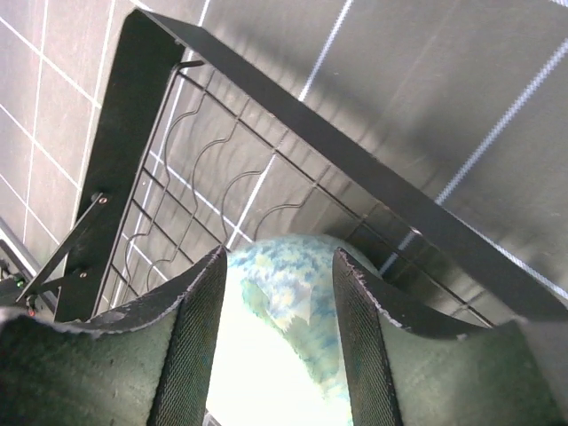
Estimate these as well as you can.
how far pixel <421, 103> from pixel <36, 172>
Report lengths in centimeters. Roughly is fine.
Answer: Approx. 48 centimeters.
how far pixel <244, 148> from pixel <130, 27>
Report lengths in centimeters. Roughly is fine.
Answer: Approx. 10 centimeters.
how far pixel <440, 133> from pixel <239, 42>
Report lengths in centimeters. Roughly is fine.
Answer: Approx. 15 centimeters.
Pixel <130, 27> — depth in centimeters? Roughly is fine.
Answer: Approx. 21 centimeters.
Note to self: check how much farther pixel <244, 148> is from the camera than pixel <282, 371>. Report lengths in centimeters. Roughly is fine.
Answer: Approx. 13 centimeters.
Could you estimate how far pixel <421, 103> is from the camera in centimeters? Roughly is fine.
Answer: Approx. 19 centimeters.
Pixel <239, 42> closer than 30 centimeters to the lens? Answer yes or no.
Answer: Yes.
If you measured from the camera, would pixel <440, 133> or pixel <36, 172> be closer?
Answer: Pixel <440, 133>.
